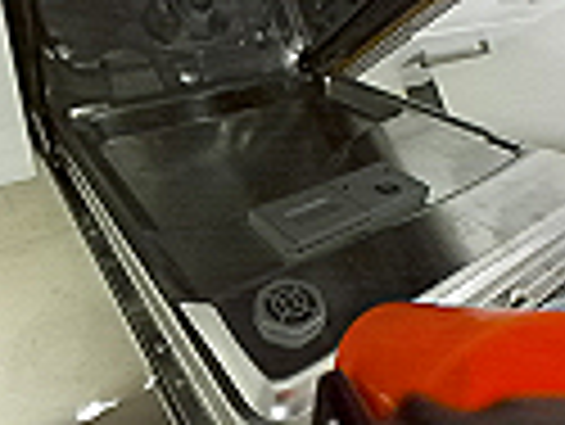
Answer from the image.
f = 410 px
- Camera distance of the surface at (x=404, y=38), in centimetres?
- Around 71.1 centimetres.
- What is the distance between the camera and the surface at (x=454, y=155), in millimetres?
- Around 553 millimetres.
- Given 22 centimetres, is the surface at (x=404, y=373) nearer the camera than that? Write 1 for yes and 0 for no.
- 1
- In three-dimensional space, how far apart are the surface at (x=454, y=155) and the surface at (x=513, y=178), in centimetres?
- roughly 8.9 centimetres
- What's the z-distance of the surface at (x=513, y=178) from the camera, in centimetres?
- I'd estimate 48.1 centimetres.
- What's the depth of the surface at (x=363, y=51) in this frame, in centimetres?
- It's about 75.7 centimetres away.
